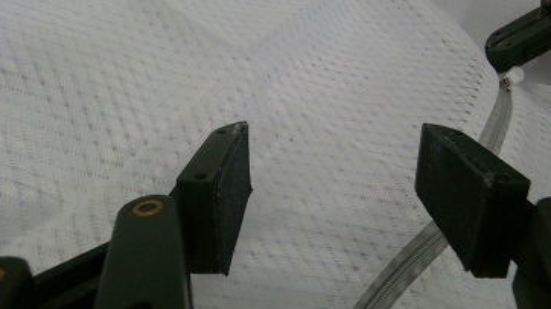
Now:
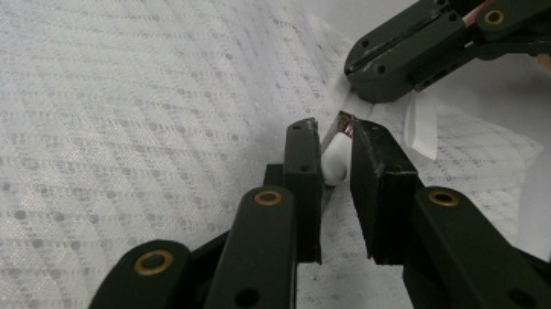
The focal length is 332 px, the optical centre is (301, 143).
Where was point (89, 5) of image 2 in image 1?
[359, 24]
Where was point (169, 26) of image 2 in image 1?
[393, 38]
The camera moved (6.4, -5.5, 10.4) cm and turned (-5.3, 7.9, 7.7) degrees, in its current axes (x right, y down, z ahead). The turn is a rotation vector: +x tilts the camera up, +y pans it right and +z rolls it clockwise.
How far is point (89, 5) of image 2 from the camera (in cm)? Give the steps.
Match in image 1: (359, 24)
Lens distortion: small
With the camera's turn undone = (359, 24) rotated by (5.3, -7.9, -7.7) degrees = (295, -14)
Parallax in x = 295 - 89 = 206 px
Pixels from centre = 295 - 301 = -6 px
Depth = (focal length × move right - pixels from centre × move ahead) / parallax = (332 × 6.4 - (-6) × 10.4) / 206 = (2124.8 - (-62.4)) / 206 = 2187.2 / 206 = 10.6 cm
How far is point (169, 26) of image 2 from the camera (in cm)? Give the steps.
Match in image 1: (393, 38)
Lens distortion: small
With the camera's turn undone = (393, 38) rotated by (5.3, -7.9, -7.7) degrees = (331, -2)
Parallax in x = 331 - 169 = 162 px
Pixels from centre = 331 - 301 = 30 px
Depth = (focal length × move right - pixels from centre × move ahead) / parallax = (332 × 6.4 - 30 × 10.4) / 162 = (2124.8 - 312) / 162 = 1812.8 / 162 = 11.2 cm
